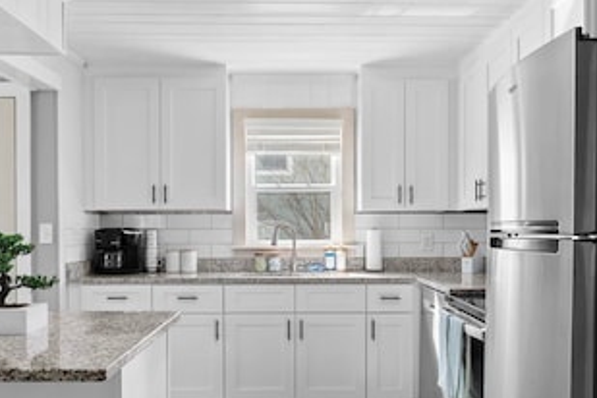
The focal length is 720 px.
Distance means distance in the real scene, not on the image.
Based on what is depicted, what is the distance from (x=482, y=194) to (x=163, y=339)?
92.6 inches

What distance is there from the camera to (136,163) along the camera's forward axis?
16.0ft

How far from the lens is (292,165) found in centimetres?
524

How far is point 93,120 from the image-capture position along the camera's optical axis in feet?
16.1

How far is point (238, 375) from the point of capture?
4.55 metres

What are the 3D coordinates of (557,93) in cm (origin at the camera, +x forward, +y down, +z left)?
(189, -27, -68)

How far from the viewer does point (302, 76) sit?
5.17 meters

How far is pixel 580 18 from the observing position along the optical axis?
2806mm

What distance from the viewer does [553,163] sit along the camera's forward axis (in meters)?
1.92

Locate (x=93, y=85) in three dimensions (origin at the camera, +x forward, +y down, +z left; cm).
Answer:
(491, -75, 137)

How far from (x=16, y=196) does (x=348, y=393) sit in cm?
238

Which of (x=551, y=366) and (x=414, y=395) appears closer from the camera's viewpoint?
(x=551, y=366)

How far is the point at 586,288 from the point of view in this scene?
1765 millimetres

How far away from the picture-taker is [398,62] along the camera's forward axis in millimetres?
4817

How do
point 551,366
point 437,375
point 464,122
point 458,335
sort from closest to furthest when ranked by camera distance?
point 551,366 < point 458,335 < point 437,375 < point 464,122

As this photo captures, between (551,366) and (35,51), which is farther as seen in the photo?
(35,51)

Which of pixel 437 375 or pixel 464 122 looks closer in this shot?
pixel 437 375

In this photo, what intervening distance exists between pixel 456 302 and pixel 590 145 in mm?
1722

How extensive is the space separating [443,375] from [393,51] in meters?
2.09

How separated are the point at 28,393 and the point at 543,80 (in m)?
1.65

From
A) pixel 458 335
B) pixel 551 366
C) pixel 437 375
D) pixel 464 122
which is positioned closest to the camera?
pixel 551 366

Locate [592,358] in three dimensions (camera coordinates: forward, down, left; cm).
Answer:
(175, 39, -72)

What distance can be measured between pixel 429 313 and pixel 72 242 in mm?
2303
